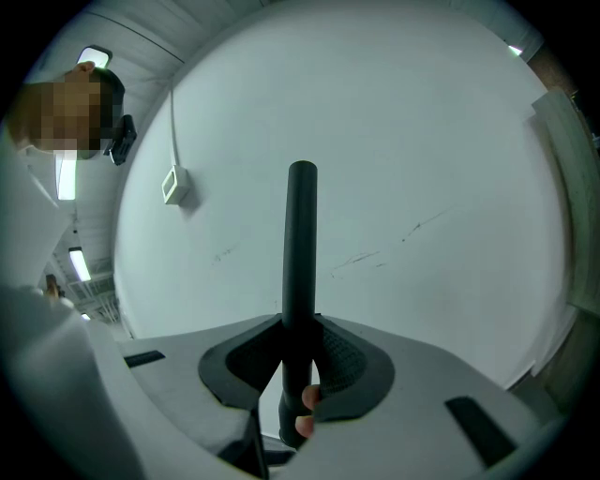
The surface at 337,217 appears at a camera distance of 231 millimetres.
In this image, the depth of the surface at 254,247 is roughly 284 millimetres.
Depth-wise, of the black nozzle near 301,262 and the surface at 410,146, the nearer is the black nozzle near 301,262.
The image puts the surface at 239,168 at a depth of 282 millimetres.
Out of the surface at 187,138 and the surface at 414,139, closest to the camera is the surface at 414,139.
